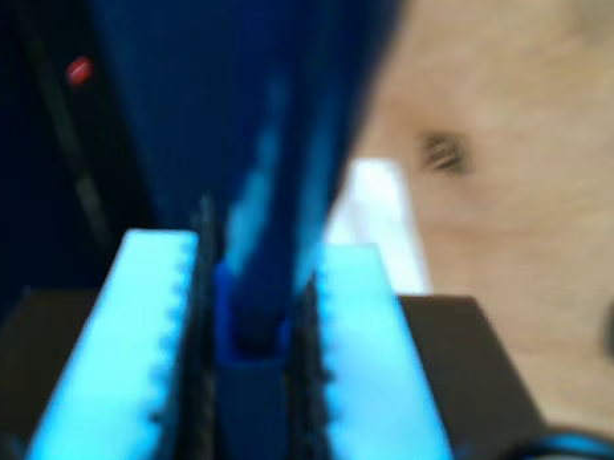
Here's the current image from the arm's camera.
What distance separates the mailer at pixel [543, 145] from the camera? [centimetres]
28.3

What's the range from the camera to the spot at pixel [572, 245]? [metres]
0.300

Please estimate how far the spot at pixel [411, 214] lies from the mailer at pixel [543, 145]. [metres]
0.063

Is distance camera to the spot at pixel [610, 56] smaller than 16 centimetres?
nope

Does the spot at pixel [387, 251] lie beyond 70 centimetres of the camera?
nope

